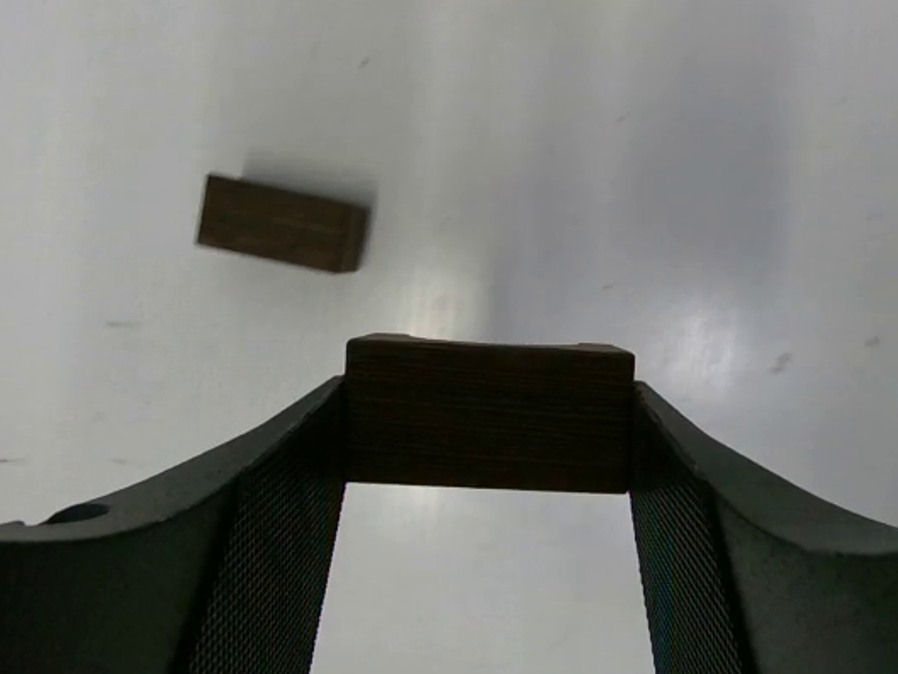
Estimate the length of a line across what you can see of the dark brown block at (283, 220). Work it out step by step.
True span ≈ 2.8 cm
Opposite edges: (275, 260), (290, 192)
Span in pixels = √((290 − 275)² + (260 − 192)²) = 70 px
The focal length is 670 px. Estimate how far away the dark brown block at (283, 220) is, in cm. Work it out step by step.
Depth = focal length × true span / span in pixels = 670 × 2.8 / 70 = 26.8 cm
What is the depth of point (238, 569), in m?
0.09
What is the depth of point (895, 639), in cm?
4.8
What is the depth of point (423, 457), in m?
0.14
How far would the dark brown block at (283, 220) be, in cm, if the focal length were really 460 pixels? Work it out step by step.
Depth = focal length × true span / span in pixels = 460 × 2.8 / 70 = 18.4 cm
